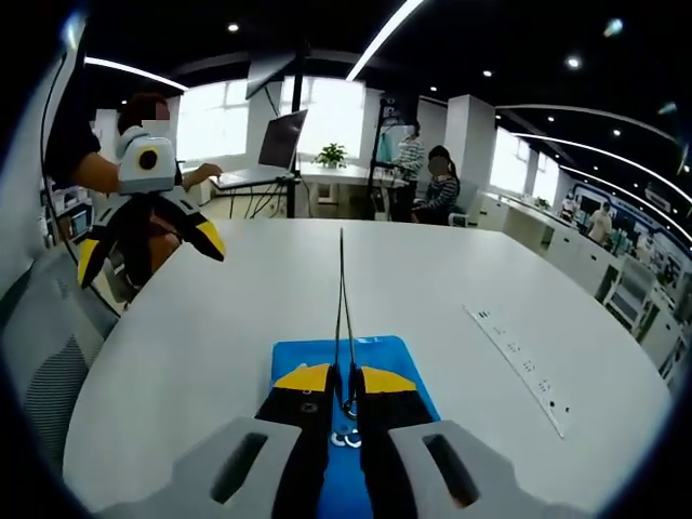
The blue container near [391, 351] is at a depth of 21 cm.
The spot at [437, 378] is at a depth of 22 cm.
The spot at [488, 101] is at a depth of 281 cm.
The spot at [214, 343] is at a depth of 23 cm.
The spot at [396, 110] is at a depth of 149 cm.
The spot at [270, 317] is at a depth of 29 cm.
